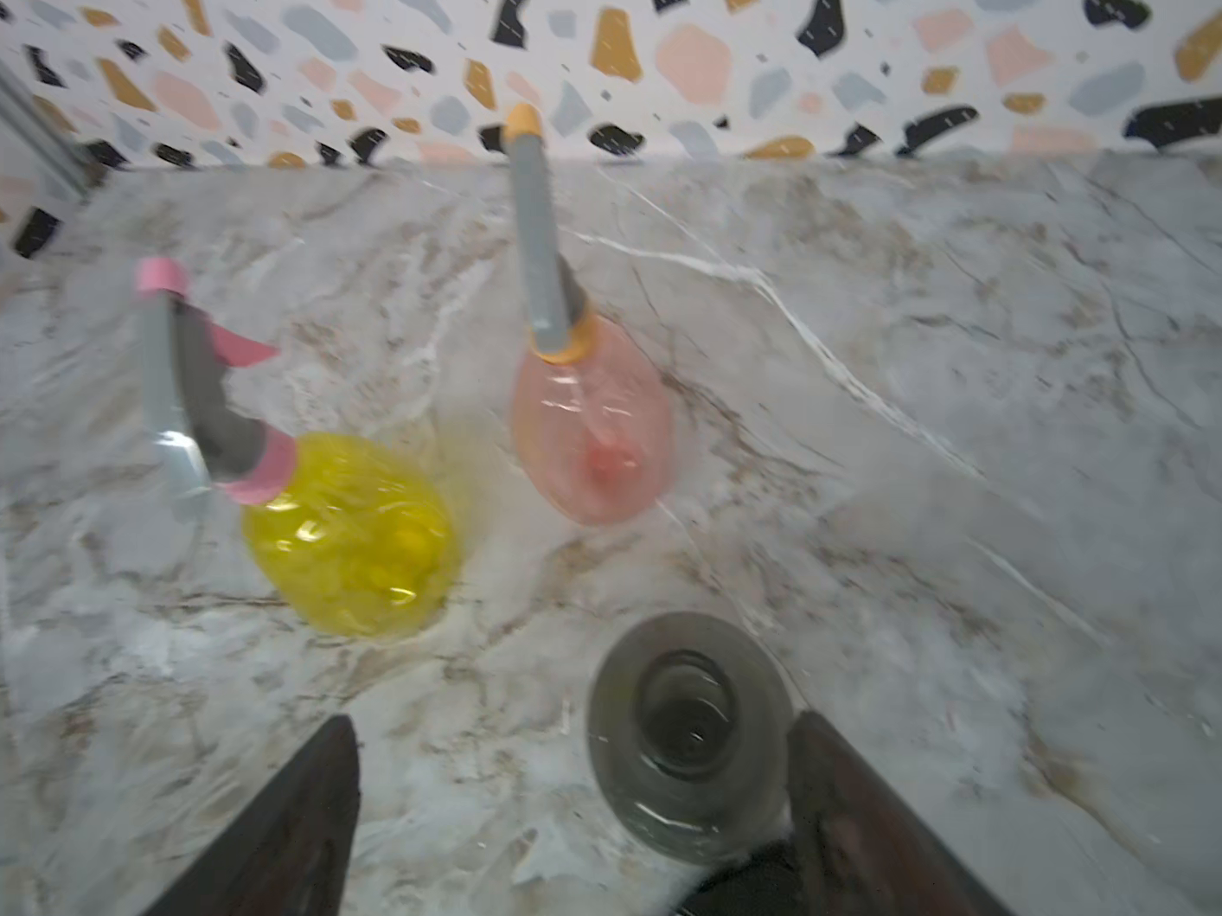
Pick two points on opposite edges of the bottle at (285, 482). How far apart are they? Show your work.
Real size ≈ 18.0 cm
Edge pixels: (142, 359), (435, 611)
Apparent size = √((435 - 142)² + (611 - 359)²) = 386 px
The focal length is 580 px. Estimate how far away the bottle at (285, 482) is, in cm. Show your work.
Depth = focal length · real size / apparent size = 580 · 18.0 / 386 = 27.0 cm
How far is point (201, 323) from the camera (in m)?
0.218
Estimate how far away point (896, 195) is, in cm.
41.9
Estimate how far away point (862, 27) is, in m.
0.396
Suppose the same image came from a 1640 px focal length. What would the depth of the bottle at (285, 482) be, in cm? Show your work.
Depth = focal length · real size / apparent size = 1640 · 18.0 / 386 = 76.5 cm
